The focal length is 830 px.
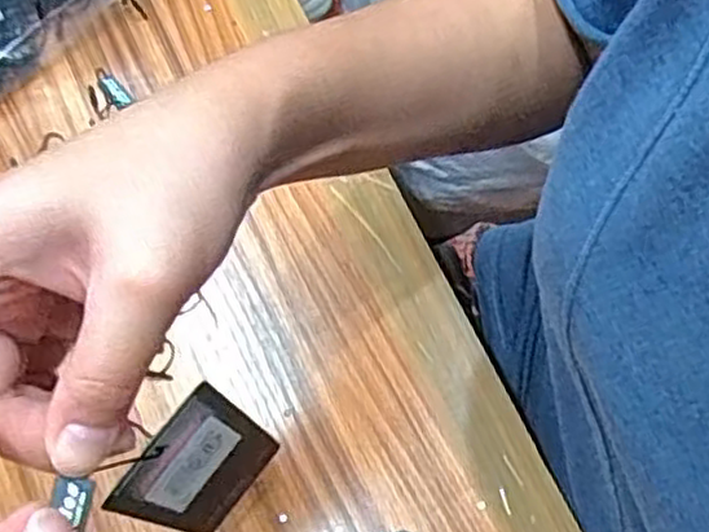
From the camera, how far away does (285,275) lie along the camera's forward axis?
1.400 feet

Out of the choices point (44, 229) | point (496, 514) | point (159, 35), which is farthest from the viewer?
point (159, 35)

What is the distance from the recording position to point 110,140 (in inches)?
8.81

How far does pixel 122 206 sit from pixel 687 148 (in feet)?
0.484

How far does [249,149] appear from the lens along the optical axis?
23.7 centimetres

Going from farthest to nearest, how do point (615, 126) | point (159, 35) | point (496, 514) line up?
point (159, 35) > point (496, 514) > point (615, 126)

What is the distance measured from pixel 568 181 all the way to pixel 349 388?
6.87 inches

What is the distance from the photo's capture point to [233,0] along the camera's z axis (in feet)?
1.648

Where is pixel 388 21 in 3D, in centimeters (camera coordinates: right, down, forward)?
(1.2, -8.6, 29.8)

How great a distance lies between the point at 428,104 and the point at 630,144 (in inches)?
3.44

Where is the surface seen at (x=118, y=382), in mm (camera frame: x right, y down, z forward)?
(-60, 30, 215)

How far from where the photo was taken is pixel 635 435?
25.1cm

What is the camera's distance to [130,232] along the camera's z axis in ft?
0.693

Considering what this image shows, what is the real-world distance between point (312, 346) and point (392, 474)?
0.075m

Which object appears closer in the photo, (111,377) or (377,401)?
(111,377)

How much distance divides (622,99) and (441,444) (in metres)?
0.199

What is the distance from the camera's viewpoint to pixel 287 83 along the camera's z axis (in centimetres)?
25.1

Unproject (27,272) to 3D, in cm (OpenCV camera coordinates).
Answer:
(-7.9, 0.2, 20.9)

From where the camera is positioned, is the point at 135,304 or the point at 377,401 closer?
the point at 135,304

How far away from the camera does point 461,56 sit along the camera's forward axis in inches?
12.29

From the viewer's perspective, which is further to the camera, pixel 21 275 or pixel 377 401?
pixel 377 401

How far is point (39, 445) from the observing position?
0.724ft

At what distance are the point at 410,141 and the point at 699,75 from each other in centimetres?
12.0
